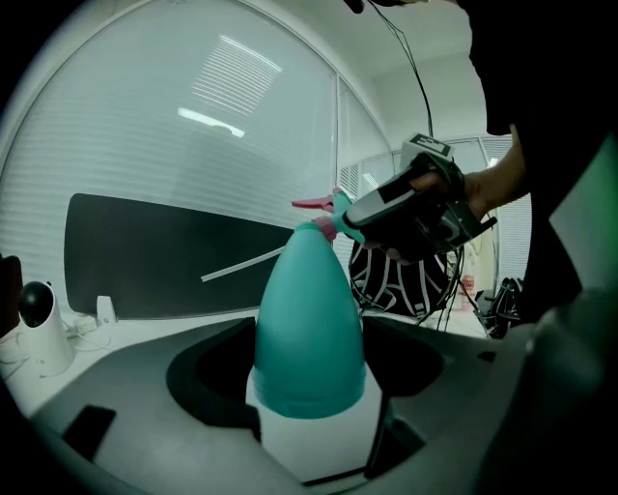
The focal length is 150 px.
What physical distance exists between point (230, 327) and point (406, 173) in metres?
0.199

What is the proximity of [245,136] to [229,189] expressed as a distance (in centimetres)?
19.7

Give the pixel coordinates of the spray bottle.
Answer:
(310,320)

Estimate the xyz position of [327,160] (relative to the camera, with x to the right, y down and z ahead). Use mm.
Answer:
(94, -448, 687)

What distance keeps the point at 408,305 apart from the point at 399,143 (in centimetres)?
223.2

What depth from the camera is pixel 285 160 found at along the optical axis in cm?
50.6

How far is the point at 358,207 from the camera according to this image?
0.469ft

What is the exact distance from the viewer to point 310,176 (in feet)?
1.987

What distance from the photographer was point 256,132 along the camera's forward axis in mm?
410

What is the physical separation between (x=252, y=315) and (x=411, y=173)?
0.449m

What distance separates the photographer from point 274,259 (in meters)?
0.434

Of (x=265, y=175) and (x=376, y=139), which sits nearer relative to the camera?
(x=265, y=175)

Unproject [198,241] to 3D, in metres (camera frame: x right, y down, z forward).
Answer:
(-0.251, -0.014, 0.282)

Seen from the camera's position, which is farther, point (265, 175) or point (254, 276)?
point (265, 175)

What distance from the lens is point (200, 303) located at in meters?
0.288

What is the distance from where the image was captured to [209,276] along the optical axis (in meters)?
0.302

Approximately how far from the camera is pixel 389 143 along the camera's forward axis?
166.5cm

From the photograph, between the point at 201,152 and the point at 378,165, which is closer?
the point at 201,152
